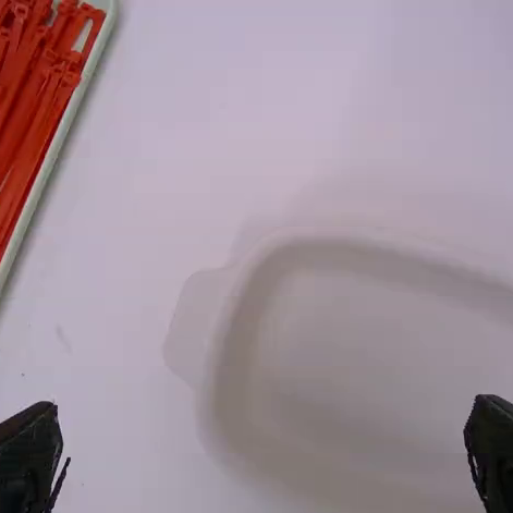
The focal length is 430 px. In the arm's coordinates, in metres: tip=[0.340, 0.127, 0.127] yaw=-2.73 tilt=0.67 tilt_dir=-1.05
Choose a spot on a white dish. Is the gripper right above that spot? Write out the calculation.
White dish: pixel (382, 361)
Spot straight below the gripper: (291, 384)
Gap right in the picture: about 0.053 m
Gap up in the picture: about 0.013 m
Picture right, in the arm's axes = (cos(yaw), sin(yaw)) = (cos(-2.73), sin(-2.73)) = (-0.916, -0.400)
Picture up, in the arm's axes = (-sin(yaw), cos(yaw)) = (0.400, -0.916)
Move = gap right * picture right + gap up * picture up = 0.053 * (-0.916, -0.400) + 0.013 * (0.400, -0.916) = (-0.043, -0.033) m
Goal = tip + move = (0.340, 0.127) + (-0.043, -0.033) = (0.297, 0.094) m
Length of the move = sqrt((-0.043)^2 + (-0.033)^2) = 0.054 m
Lined up (within 0.02 m)? 0.054 >= 0.02, so no
